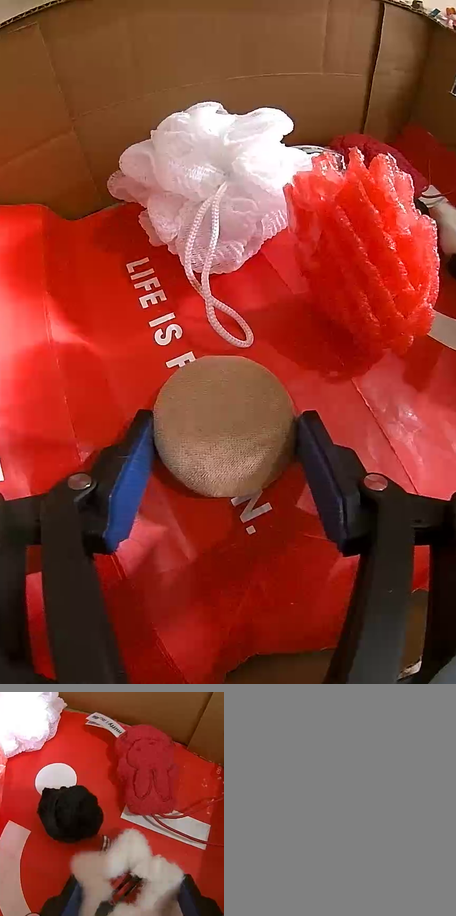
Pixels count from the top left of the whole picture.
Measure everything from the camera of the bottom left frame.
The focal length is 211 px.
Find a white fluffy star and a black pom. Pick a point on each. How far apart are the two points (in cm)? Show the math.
White fluffy star: at (126, 862), depth ~ 11.6 cm
Black pom: at (70, 812), depth ~ 11.2 cm
Gap across the image ~ 4.1 cm
Depth gap = 11.6 - 11.2 = 0.4 cm
Total distance = sqrt(gap across the image**2 + depth gap**2) = sqrt(4.1**2 + 0.4**2) = 4.1 cm
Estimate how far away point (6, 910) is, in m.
0.11
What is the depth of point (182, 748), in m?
0.17
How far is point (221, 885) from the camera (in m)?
0.13
